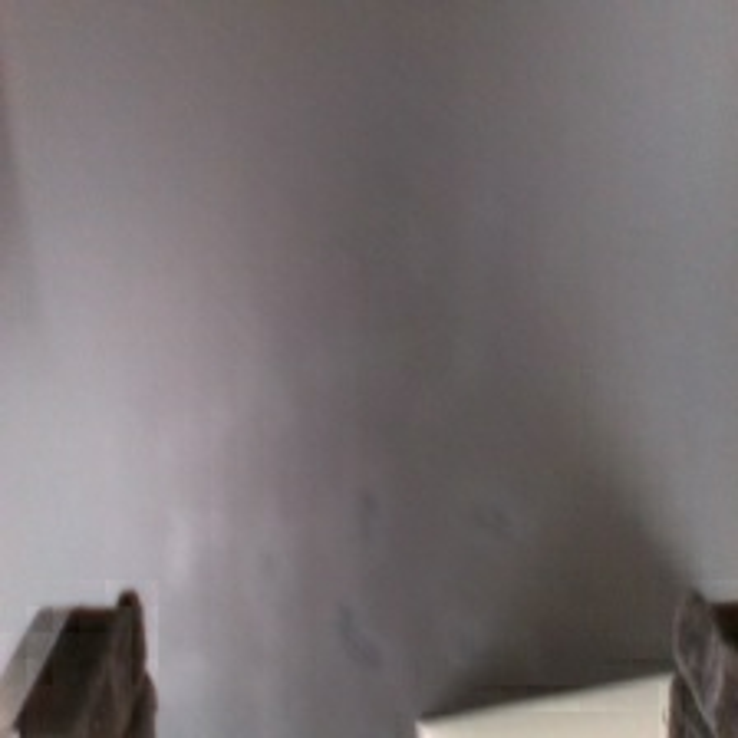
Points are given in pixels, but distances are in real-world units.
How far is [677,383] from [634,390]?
0.57 inches

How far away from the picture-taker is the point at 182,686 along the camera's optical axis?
20.3 centimetres

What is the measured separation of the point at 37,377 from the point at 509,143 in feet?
0.536

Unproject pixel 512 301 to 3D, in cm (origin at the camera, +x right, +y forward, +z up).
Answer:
(4.6, 17.4, 1.2)

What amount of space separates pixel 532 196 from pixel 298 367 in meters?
0.084

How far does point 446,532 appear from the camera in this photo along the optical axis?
7.49 inches

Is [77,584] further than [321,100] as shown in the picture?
Yes

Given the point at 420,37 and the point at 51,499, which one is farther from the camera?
the point at 51,499

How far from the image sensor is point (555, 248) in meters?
0.171

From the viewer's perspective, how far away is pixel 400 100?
0.162 m

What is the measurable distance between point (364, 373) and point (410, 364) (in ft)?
0.052

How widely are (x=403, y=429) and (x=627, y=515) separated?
3.29 inches

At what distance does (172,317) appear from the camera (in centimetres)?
17.5

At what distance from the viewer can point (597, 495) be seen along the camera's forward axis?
0.616 feet

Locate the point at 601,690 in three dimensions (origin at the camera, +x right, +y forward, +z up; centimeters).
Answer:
(8.8, 20.3, -7.2)

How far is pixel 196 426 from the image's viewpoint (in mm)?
182

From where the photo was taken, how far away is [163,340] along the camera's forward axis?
0.579 ft

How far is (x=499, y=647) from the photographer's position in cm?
19.9

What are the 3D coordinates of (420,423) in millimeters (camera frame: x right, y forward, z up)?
(16, 182, -12)

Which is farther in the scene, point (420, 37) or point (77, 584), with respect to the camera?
point (77, 584)

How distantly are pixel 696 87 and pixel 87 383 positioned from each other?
20.5 cm
